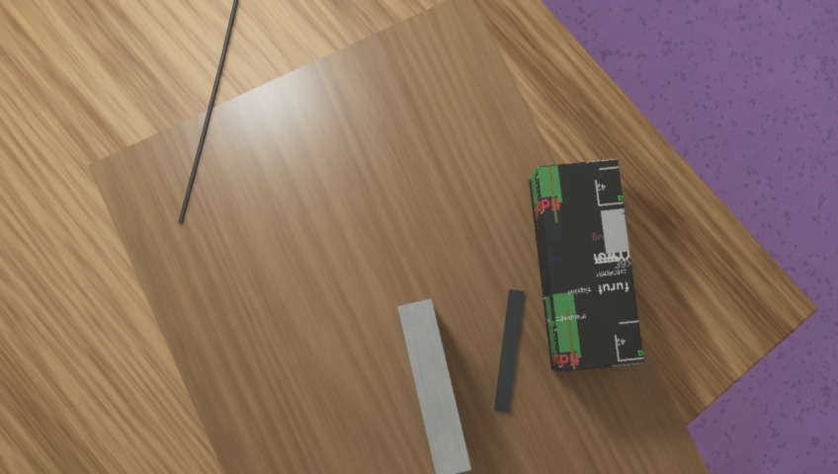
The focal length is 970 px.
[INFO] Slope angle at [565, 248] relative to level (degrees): 0 deg
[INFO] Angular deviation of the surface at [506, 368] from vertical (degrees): 90 deg
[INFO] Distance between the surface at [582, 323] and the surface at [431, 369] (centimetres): 12.0 centimetres
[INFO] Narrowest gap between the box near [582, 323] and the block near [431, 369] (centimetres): 8.3 centimetres
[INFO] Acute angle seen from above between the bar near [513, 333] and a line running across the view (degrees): 82 deg
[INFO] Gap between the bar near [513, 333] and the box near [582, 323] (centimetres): 1.5 centimetres
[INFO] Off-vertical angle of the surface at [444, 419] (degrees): 90 deg
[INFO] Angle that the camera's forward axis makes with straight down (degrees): 7 deg
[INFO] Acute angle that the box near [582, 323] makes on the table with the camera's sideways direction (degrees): 84 deg
